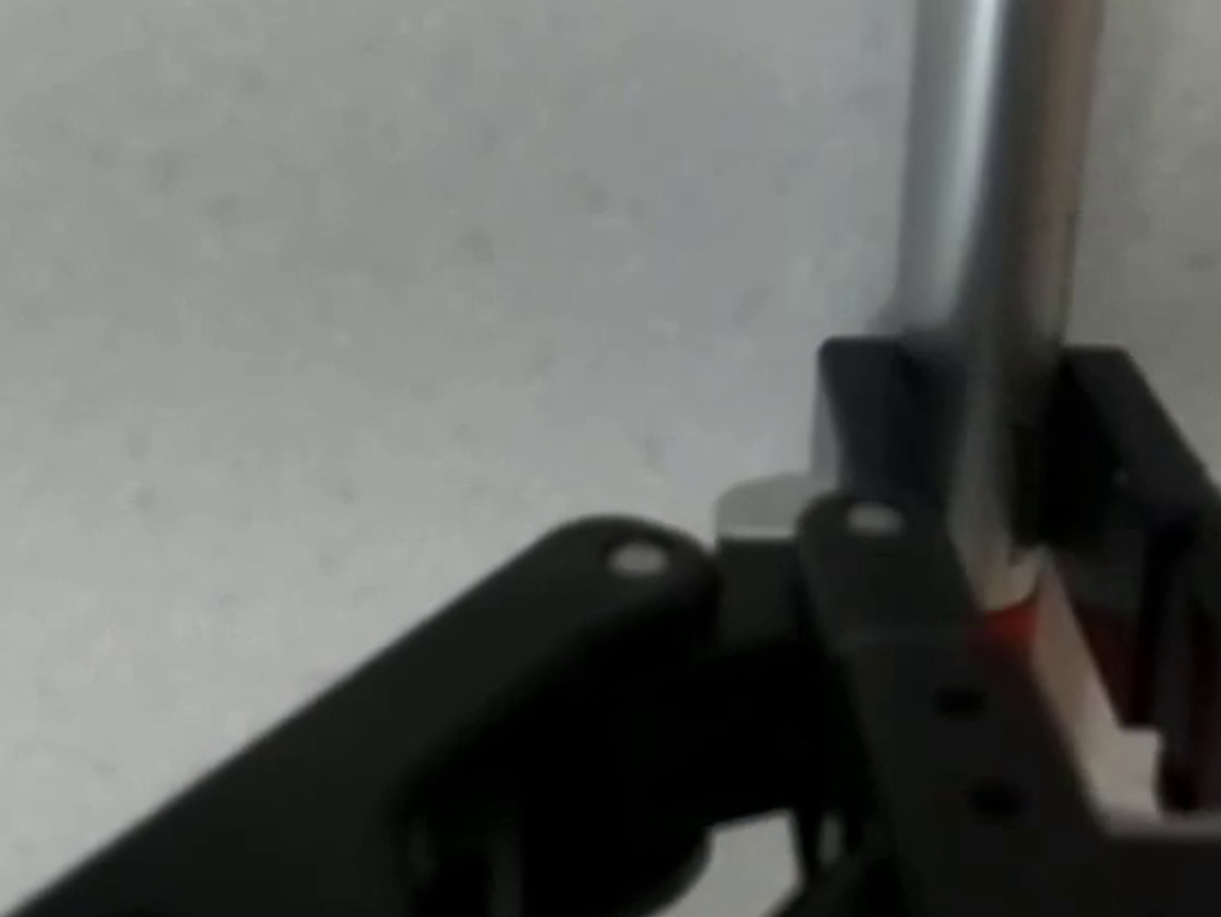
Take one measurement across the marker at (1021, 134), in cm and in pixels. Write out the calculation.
Real size ≈ 1.7 cm
Endpoints: (909, 122), (1086, 141)
Size in pixels = sqrt((1086 - 909)^2 + (141 - 122)^2) = 178 px
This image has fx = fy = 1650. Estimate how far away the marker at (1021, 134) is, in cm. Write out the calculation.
Depth = focal length * real size / size in pixels = 1650 * 1.7 / 178 = 15.8 cm
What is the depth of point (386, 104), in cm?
16.5
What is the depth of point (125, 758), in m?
0.20
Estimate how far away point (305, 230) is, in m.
0.17
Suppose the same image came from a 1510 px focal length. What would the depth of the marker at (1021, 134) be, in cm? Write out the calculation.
Depth = focal length * real size / size in pixels = 1510 * 1.7 / 178 = 14.4 cm
